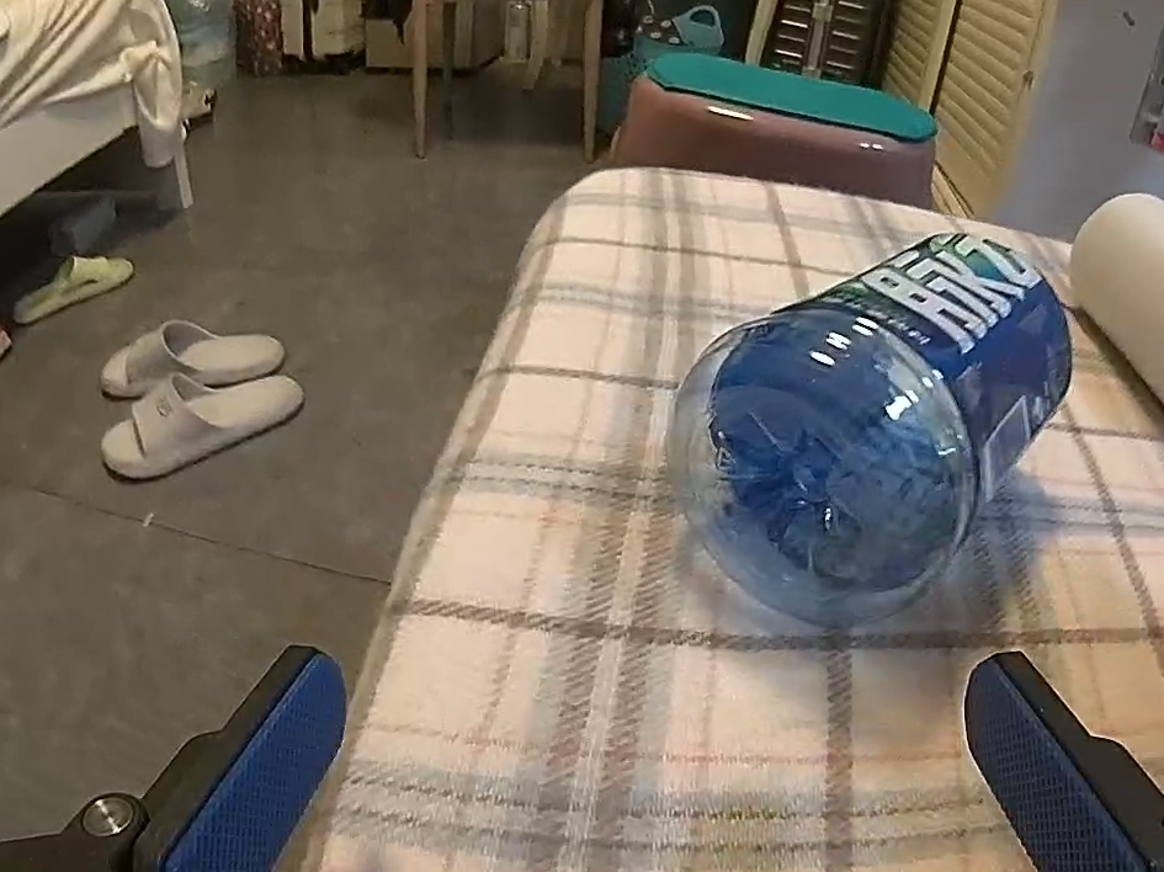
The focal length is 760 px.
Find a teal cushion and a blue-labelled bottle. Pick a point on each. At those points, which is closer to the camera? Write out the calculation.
Teal cushion: at (739, 83), depth ≈ 72.4 cm
Blue-labelled bottle: at (841, 434), depth ≈ 14.4 cm
Compare the depths: 14.4 < 72.4
Closer: blue-labelled bottle
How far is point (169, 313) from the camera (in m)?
1.097
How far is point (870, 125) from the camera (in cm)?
67.3
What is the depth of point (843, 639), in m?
0.169
